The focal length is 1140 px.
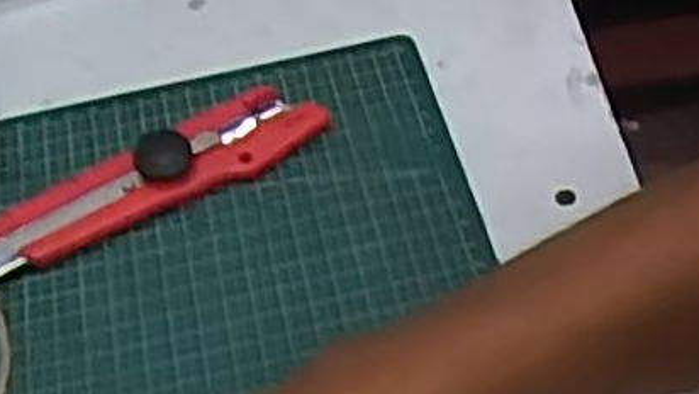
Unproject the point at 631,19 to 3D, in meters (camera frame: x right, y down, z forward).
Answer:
(0.241, -0.152, 0.960)

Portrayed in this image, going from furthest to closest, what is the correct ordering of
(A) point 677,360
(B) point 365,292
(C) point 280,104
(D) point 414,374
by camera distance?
(C) point 280,104
(B) point 365,292
(A) point 677,360
(D) point 414,374

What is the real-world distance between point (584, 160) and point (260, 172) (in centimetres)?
12.8

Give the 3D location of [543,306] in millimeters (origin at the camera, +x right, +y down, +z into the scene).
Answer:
(53, 30, 309)

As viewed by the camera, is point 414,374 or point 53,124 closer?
point 414,374

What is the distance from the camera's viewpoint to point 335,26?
1.710ft

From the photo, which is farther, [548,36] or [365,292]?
[548,36]

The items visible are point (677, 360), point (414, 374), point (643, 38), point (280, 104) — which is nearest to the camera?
point (414, 374)

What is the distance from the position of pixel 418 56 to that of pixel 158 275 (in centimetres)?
14.8

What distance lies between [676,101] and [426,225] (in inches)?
37.41

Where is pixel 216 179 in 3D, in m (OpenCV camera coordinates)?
(-0.052, -0.007, 0.449)

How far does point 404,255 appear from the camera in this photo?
422mm

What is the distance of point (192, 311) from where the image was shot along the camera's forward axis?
0.41 meters

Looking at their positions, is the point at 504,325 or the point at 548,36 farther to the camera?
the point at 548,36

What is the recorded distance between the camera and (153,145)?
0.45 m

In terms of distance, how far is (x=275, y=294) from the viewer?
0.42 meters

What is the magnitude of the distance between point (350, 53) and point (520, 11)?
0.08 metres

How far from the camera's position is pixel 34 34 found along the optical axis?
52.9 centimetres

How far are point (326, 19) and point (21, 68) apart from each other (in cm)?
14.1

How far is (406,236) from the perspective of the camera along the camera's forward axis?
42.8 centimetres

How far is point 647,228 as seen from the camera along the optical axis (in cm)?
31.6

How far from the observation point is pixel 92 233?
439 millimetres

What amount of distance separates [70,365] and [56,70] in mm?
172
